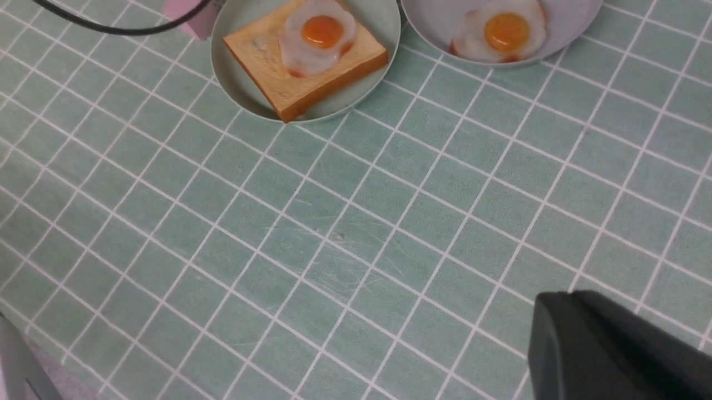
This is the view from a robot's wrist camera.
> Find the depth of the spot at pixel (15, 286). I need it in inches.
The spot at pixel (15, 286) lies at roughly 18.7 in from the camera.
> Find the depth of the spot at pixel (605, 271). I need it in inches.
The spot at pixel (605, 271) lies at roughly 15.7 in from the camera.
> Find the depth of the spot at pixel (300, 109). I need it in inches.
The spot at pixel (300, 109) lies at roughly 18.4 in from the camera.
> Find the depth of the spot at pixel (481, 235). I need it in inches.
The spot at pixel (481, 235) lies at roughly 16.6 in from the camera.
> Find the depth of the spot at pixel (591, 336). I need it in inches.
The spot at pixel (591, 336) lies at roughly 3.6 in from the camera.
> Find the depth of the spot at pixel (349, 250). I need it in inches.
The spot at pixel (349, 250) lies at roughly 17.2 in from the camera.
